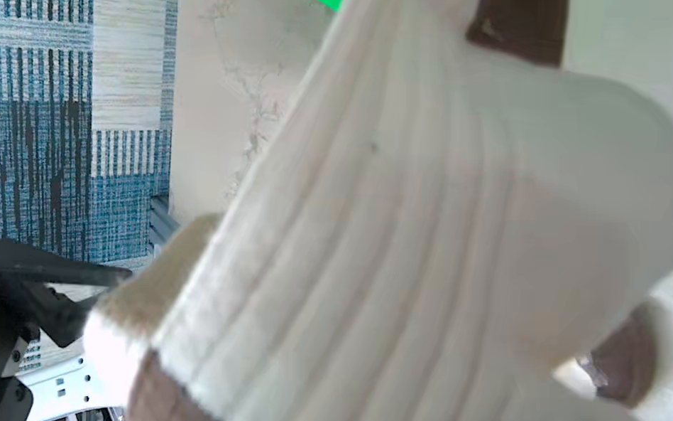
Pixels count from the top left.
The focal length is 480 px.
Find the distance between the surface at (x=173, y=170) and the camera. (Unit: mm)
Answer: 680
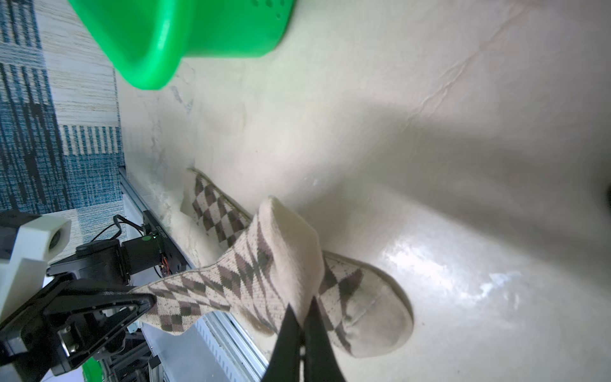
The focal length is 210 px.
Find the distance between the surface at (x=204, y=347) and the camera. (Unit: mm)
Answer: 404
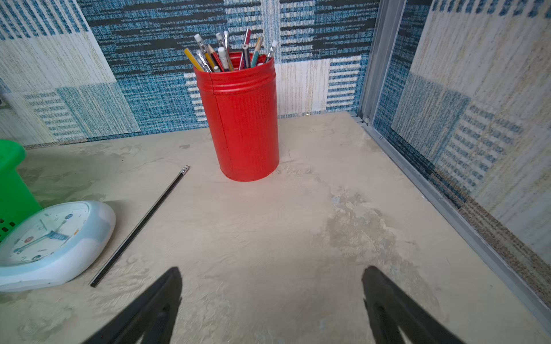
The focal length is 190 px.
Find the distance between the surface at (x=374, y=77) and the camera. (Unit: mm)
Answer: 434
